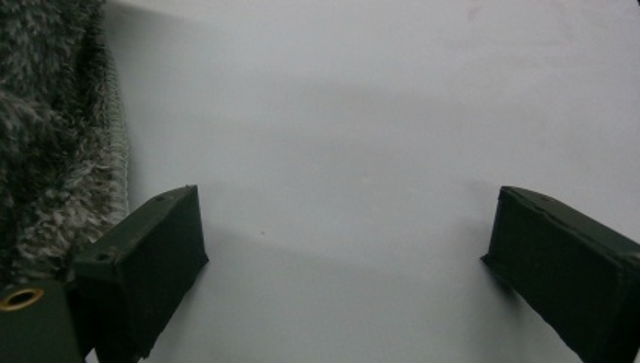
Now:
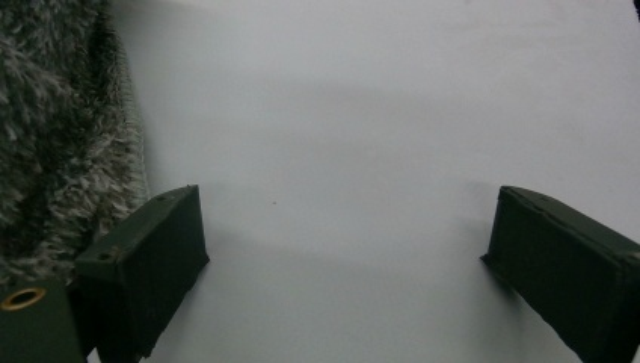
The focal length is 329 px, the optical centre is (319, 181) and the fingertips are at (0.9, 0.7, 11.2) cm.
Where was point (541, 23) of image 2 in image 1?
[547, 41]
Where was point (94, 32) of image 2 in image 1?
[82, 48]
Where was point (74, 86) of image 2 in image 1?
[57, 108]
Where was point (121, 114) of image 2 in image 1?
[106, 136]
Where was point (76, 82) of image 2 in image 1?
[60, 102]
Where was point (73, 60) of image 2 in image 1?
[56, 81]
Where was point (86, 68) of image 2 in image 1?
[73, 86]
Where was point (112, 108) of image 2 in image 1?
[96, 130]
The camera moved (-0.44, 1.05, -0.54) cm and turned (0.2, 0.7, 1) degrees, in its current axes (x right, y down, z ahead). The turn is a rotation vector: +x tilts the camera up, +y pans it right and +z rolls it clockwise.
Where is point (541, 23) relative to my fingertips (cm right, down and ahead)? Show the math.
Same point in image 1: (547, 41)
Lens distortion: small
Without the rotation = (547, 41) rotated by (-0.2, -0.7, -1) degrees = (538, 40)
Parallax in y = 40 - 23 = 17 px
Pixels from centre = 40 - 181 = -141 px
Depth = (focal length × move down - pixels from centre × move ahead) / parallax = (329 × 1.05 - (-141) × (-0.54)) / 17 = (345.45 - 76.14) / 17 = 269.31 / 17 = 15.8 cm
Right of the camera = (x - centre x) × depth / focal length = (541 - 319) × 15.8 / 329 = 10.7 cm
Down from the camera = (y - centre y) × depth / focal length = (23 - 181) × 15.8 / 329 = -7.6 cm
From the fingertips = (right, down, depth) - fingertips = (10.7, -7.6, 15.8) - (0.9, 0.7, 11.2) = (9.8, -8.3, 4.6) cm
Between the fingers? no
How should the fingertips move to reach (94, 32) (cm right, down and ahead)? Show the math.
Same point in image 1: (82, 48)
Lens distortion: small
Without the rotation = (82, 48) rotated by (-0.2, -0.7, -1) degrees = (74, 52)
Parallax in x = 74 - 94 = -20 px
Pixels from centre = 74 - 319 = -245 px
Depth = (focal length × move right - pixels from centre × move ahead) / parallax = (329 × (-0.44) - (-245) × (-0.54)) / (-20) = (-144.76 - 132.3) / (-20) = -277.06 / (-20) = 13.9 cm
Right of the camera = (x - centre x) × depth / focal length = (94 - 319) × 13.9 / 329 = -9.5 cm
Down from the camera = (y - centre y) × depth / focal length = (32 - 181) × 13.9 / 329 = -6.3 cm
From the fingertips = (right, down, depth) - fingertips = (-9.5, -6.3, 13.9) - (0.9, 0.7, 11.2) = (-10.4, -7.0, 2.7) cm
Between the fingers? no
